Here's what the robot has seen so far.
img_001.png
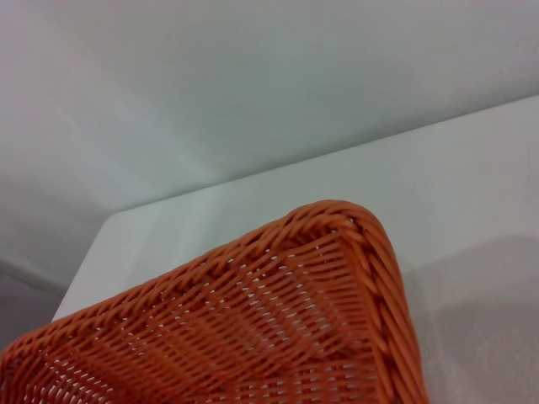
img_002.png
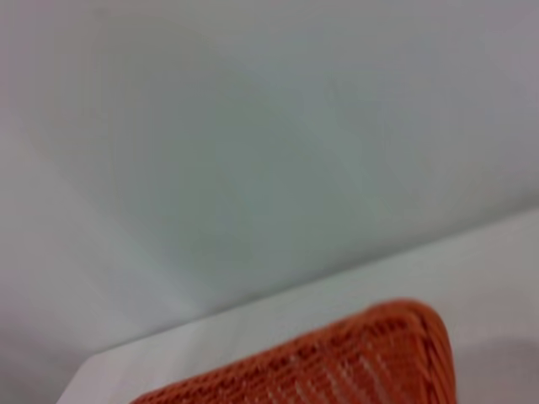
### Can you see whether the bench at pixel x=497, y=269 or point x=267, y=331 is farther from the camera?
point x=267, y=331

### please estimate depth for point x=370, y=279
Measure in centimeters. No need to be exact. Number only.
45

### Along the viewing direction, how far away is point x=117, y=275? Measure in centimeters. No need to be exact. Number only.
62

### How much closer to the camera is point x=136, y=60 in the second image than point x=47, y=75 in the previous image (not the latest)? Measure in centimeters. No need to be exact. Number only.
12

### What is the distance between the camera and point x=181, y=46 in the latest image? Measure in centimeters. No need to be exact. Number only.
37

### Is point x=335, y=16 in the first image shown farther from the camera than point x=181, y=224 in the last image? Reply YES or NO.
NO

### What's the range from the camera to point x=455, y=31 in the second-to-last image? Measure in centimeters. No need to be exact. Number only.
34

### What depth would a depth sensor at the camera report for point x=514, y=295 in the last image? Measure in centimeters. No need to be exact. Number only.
33

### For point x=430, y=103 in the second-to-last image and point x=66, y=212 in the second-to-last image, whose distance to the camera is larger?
point x=66, y=212 in the second-to-last image

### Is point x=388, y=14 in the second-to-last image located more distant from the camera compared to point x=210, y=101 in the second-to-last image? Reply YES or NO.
NO

